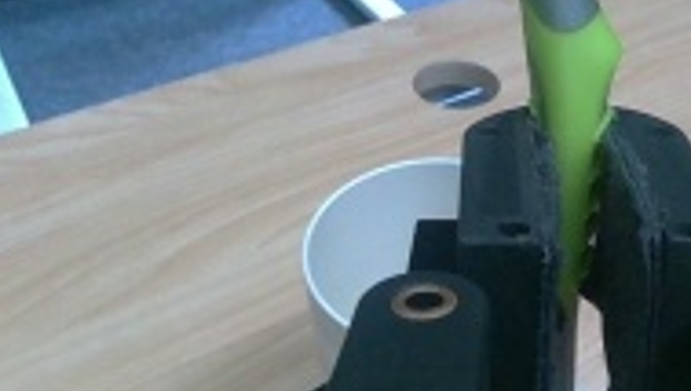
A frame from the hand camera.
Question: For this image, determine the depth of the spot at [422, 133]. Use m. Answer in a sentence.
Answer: In camera coordinates, the spot at [422, 133] has a depth of 0.416 meters.

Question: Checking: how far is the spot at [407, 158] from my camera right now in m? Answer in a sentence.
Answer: The picture puts the spot at [407, 158] at a depth of 0.400 meters.

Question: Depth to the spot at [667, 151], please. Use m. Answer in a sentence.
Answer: The distance between the lens and the spot at [667, 151] is 0.091 meters.

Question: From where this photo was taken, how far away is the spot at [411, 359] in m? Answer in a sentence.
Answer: The spot at [411, 359] appears at a camera distance of 0.066 meters.

